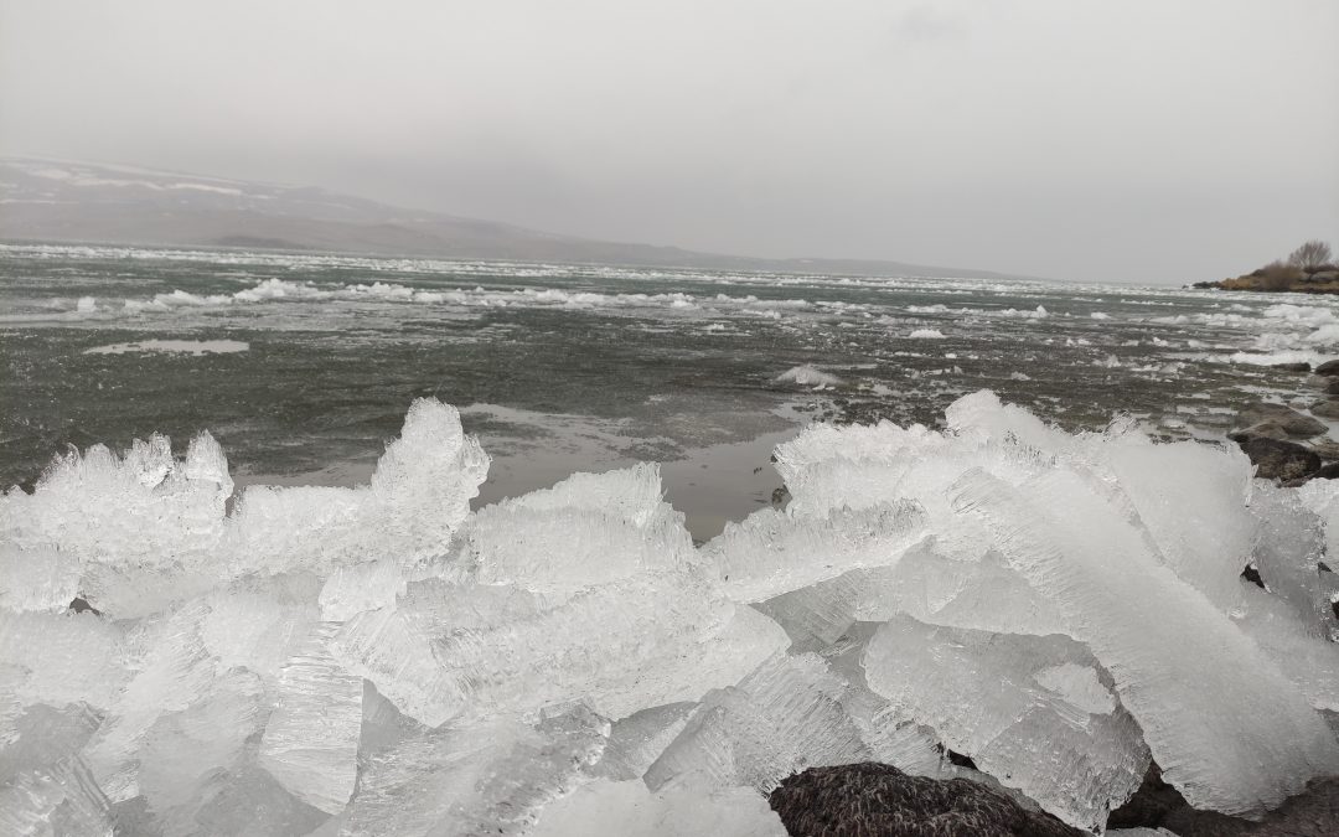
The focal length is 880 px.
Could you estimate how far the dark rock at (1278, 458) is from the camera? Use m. 3.64 meters
